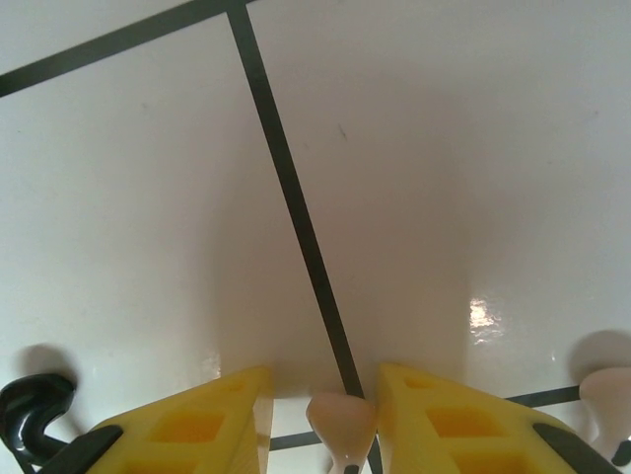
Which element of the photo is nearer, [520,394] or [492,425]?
[492,425]

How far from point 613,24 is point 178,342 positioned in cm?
11.0

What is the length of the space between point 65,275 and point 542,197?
0.356ft

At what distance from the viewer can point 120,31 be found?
0.251 feet

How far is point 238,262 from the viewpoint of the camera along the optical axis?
3.46 inches

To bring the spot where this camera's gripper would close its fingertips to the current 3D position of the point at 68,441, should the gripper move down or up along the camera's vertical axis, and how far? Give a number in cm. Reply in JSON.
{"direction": "down", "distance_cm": 2.2}

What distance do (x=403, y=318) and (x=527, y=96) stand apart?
0.05 metres

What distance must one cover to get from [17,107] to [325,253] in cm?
7.3

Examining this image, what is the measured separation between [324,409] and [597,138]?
0.08 metres

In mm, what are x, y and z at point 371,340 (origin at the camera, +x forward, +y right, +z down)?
(90, 13, 23)

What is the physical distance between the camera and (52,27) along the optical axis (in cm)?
7.7

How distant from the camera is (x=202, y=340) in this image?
0.10 m

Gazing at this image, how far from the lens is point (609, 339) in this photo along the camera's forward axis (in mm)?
85

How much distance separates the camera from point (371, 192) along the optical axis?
8.1 cm

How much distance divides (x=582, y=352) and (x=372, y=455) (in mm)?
56

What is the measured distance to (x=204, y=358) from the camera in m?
0.10

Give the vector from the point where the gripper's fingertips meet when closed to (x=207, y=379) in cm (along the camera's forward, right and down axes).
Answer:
(0.5, -2.9, 0.1)

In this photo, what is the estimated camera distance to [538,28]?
6.9 cm

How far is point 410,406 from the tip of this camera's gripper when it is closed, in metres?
0.03

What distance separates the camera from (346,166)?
0.261 ft

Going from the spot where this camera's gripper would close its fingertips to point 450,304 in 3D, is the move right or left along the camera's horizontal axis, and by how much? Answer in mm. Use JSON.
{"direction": "right", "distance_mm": 28}

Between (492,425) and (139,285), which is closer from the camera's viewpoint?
(492,425)

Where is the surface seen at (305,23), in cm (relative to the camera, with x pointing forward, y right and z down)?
(7.3, -0.2, -4.1)

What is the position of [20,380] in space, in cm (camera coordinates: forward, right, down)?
(9.6, -7.4, 3.5)
